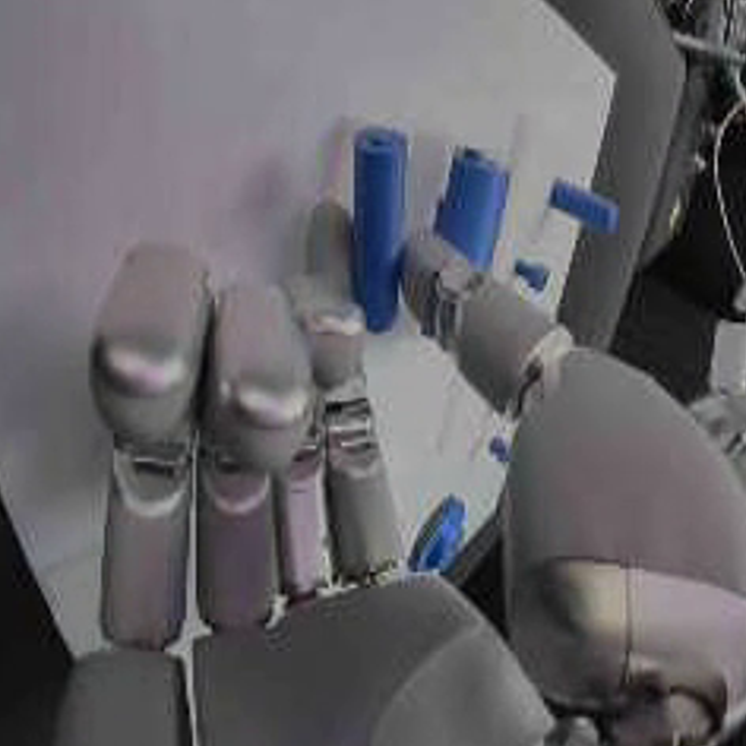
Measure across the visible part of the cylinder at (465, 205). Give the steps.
Real span ≈ 2.4 cm
Edge pixels: (443, 199), (504, 216)
Span in the image = √((504 - 443)² + (216 - 199)²) = 63 px
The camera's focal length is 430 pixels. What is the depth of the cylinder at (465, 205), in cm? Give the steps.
Distance = focal length × real span / span in the image = 430 × 2.4 / 63 = 16.4 cm
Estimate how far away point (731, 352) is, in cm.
30.4
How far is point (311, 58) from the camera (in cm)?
11.1
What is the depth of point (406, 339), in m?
0.175
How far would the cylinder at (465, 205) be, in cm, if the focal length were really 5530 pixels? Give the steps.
Distance = focal length × real span / span in the image = 5530 × 2.4 / 63 = 210.7 cm
